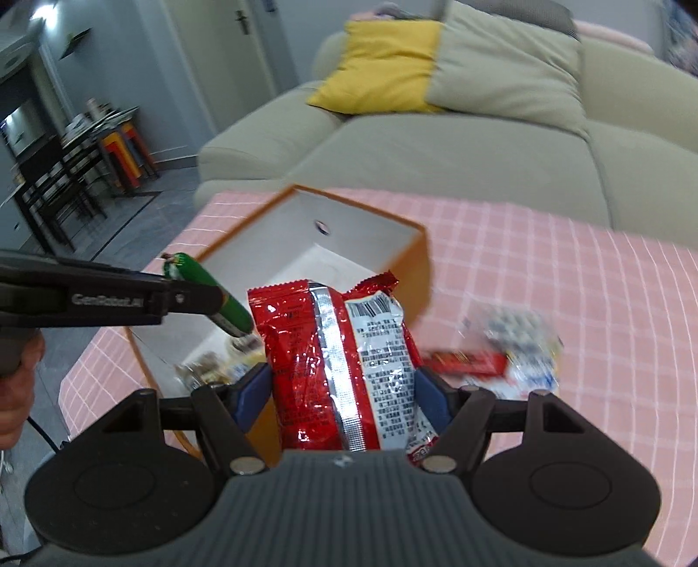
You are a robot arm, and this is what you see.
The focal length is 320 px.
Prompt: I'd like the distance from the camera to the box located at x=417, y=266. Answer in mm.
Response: Close to 322mm.

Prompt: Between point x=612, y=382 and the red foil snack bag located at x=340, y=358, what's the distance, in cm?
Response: Straight line: 32.9cm.

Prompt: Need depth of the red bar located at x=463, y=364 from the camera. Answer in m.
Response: That's 0.301m.

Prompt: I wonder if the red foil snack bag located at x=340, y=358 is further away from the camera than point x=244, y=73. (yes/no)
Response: No.

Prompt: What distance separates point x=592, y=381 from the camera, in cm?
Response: 27.0cm.

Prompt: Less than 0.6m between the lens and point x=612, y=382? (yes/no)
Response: Yes.

